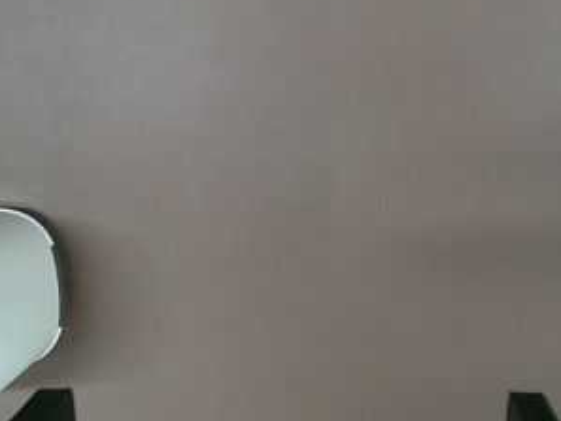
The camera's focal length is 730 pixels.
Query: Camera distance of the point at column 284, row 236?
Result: 0.626 metres
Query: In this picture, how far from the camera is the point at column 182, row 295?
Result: 0.640 metres
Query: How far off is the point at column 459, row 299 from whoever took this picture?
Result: 0.624 metres
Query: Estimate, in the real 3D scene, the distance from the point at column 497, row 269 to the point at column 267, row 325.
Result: 0.203 metres
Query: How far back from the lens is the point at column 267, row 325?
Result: 0.639 metres
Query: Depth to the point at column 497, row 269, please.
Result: 0.618 metres
